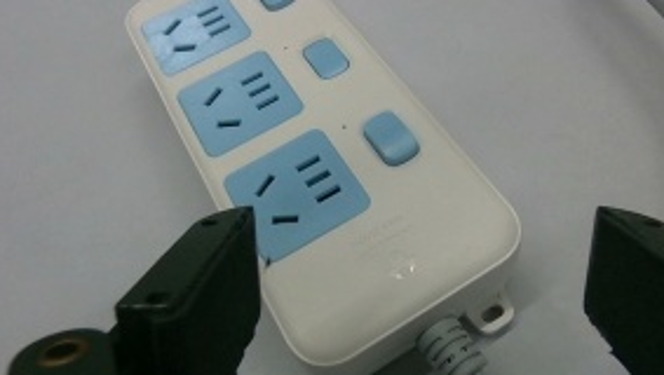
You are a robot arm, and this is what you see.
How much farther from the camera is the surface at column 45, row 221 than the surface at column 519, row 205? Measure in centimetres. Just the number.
3.0
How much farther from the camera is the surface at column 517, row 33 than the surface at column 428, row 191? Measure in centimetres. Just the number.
6.3
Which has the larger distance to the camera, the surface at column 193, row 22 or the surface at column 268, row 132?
surface at column 193, row 22
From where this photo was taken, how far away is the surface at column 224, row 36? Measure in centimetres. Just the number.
19.1
